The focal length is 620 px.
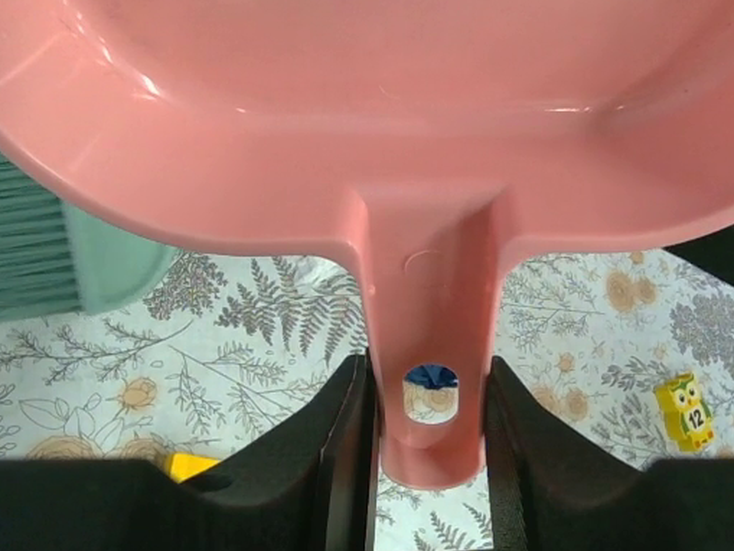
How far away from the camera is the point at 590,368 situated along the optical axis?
56.1 cm

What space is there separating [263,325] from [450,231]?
1.102 feet

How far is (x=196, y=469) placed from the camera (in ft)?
1.215

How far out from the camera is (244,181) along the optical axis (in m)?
0.117

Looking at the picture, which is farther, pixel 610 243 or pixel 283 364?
pixel 283 364

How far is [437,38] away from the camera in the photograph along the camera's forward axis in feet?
0.366

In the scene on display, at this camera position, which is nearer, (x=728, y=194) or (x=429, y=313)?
(x=728, y=194)

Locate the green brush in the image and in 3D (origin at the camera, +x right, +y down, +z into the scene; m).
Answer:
[28,238], at (-0.186, -0.020, 0.365)

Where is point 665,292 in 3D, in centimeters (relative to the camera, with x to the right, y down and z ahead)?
(32.7, 1.8, 64.5)

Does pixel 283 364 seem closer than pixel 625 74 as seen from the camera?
No

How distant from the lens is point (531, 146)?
117 millimetres

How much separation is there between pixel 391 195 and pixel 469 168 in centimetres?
1.6

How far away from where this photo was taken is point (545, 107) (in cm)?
11.8

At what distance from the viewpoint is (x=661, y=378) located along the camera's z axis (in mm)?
604

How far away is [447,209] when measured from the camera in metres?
0.111

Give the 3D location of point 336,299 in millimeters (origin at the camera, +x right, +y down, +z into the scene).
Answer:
(-21, 18, 465)

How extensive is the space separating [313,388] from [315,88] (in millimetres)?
338
